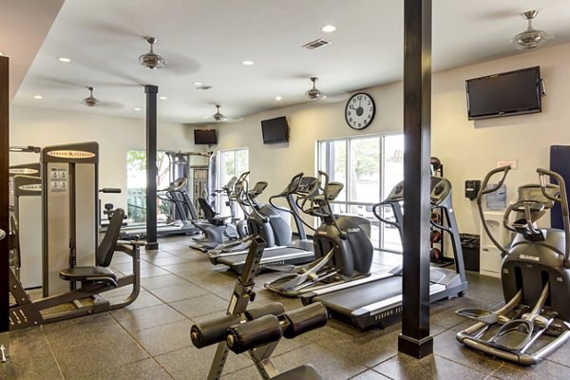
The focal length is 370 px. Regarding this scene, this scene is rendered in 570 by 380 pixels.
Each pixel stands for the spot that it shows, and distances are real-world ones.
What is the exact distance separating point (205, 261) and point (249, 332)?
17.4 ft

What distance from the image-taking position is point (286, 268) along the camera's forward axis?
18.8 ft

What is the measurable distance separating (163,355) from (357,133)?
584 centimetres

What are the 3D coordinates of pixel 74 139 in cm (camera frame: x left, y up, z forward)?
(562, 136, 991)

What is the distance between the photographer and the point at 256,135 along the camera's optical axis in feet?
34.0

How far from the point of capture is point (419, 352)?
113 inches

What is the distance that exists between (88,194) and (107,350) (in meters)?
1.83

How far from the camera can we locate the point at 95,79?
22.0 feet

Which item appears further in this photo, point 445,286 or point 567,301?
point 445,286

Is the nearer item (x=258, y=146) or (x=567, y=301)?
(x=567, y=301)

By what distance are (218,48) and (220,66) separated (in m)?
0.81

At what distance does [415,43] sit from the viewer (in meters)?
2.80

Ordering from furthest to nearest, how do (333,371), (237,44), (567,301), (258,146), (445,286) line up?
(258,146)
(237,44)
(445,286)
(567,301)
(333,371)

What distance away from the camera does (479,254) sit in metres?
5.64

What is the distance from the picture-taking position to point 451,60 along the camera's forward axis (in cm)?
556

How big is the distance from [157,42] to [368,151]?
454 cm

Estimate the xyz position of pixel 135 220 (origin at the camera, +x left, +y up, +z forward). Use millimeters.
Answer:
(4478, -924, 11117)

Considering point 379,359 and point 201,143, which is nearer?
point 379,359

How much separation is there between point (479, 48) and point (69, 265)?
19.0 feet

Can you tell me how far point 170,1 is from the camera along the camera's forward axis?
3793 mm

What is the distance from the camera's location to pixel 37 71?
6238 mm

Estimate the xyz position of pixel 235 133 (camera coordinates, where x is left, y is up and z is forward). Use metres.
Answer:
(1.50, 1.70, 11.18)

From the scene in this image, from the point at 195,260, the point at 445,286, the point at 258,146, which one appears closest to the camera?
the point at 445,286
